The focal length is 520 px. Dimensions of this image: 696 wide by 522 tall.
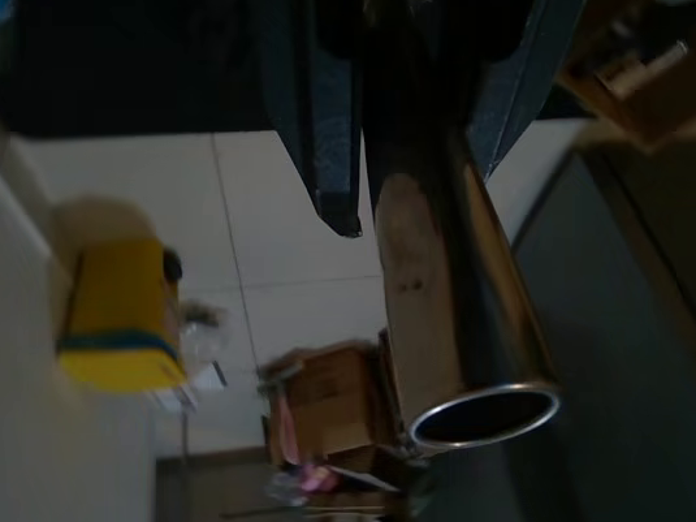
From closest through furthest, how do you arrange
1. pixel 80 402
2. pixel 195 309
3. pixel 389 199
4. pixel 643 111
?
pixel 389 199 → pixel 643 111 → pixel 80 402 → pixel 195 309

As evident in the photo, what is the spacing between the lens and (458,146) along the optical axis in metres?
0.07

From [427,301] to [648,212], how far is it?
870 millimetres

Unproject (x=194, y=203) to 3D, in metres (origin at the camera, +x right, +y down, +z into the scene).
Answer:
(-0.266, -0.099, 0.890)

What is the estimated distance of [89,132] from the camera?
0.74 m

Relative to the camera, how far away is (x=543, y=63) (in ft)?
0.23

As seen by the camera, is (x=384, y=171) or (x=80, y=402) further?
(x=80, y=402)

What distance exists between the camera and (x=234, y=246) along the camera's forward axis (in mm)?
1002

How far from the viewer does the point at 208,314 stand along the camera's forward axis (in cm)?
119.1

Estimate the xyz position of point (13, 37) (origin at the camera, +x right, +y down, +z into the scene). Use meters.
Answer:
(-0.380, -0.255, 0.585)

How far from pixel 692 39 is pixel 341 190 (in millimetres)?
812

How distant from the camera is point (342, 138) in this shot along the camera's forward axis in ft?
0.24

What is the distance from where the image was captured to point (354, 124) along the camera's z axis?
7.0 centimetres

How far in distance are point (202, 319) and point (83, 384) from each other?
0.987 feet

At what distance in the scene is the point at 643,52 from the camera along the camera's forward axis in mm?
668

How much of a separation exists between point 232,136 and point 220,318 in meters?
0.55

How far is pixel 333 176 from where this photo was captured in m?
0.08

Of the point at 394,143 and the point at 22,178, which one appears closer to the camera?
the point at 394,143

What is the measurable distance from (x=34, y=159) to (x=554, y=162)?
86.3 cm

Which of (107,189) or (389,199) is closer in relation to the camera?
(389,199)

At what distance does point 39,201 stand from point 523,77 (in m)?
0.91

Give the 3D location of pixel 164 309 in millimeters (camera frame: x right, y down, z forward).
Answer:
(-324, 85, 897)

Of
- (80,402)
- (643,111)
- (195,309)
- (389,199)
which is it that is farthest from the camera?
(195,309)
